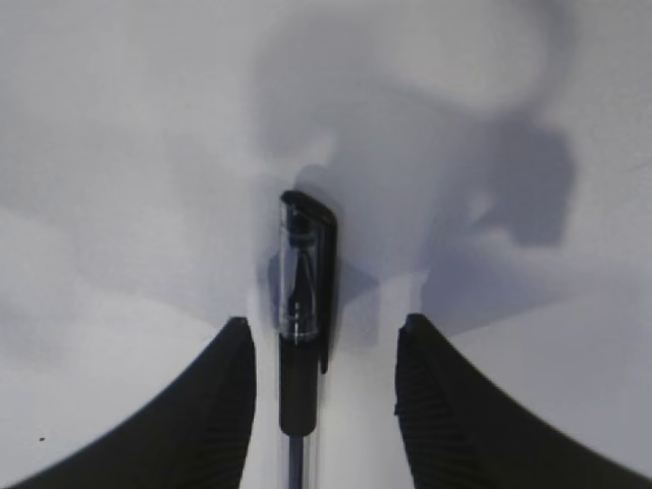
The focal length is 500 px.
Are the camera and the point at 98,46 separated by more than 5 centimetres? Yes or no?
=> yes
Camera distance of the point at 259,257 in cm? Leave out the unit.
=> 12.5
Does the point at 144,171 lie beyond 7 centimetres of the camera? Yes or no?
=> yes
Find the depth of the point at 619,247. Use cm. Leave out the unit.
=> 11.5
